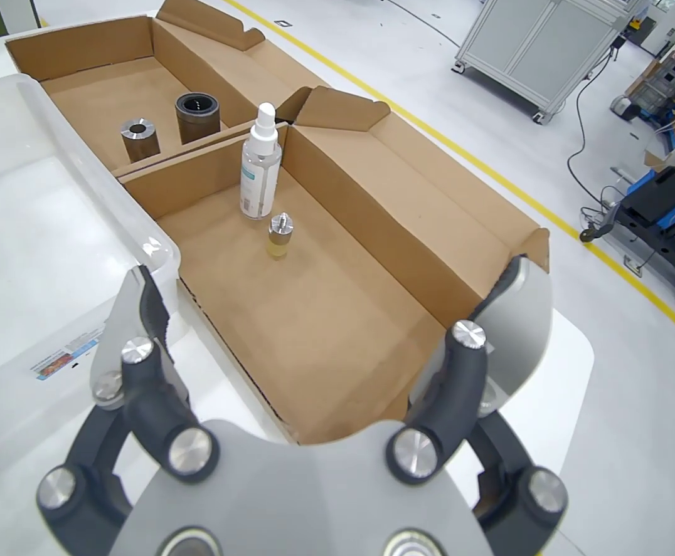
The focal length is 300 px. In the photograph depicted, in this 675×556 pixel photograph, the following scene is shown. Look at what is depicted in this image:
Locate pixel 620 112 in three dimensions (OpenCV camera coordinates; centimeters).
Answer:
(307.2, -176.5, 302.2)

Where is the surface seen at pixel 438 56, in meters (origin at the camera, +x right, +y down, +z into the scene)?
(0.987, -2.149, 2.701)

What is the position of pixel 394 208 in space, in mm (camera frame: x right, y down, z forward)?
(64, -81, 347)

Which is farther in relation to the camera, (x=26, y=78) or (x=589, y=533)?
(x=589, y=533)

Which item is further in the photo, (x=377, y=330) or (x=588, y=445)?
(x=588, y=445)

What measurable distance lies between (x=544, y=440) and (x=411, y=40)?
355.8 cm

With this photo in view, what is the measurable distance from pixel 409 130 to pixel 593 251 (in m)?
1.72

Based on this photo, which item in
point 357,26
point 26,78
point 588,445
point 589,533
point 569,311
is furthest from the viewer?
point 357,26

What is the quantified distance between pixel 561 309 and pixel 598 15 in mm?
2250

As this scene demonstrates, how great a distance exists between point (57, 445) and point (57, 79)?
0.51 m

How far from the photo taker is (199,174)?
0.32 meters

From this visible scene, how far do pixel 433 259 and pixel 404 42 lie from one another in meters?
3.29

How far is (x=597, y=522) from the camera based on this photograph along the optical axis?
3.145 ft

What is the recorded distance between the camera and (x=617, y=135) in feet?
9.13

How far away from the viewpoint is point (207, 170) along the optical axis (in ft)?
1.07

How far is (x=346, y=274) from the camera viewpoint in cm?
36.1

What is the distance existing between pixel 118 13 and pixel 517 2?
9.605 feet

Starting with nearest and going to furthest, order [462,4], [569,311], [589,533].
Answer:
[589,533]
[569,311]
[462,4]

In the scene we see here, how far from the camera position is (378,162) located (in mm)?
428

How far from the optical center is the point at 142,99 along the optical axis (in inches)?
15.86

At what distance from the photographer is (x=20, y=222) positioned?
279 millimetres

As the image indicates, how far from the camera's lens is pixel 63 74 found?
0.38 meters

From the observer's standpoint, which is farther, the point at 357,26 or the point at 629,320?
the point at 357,26
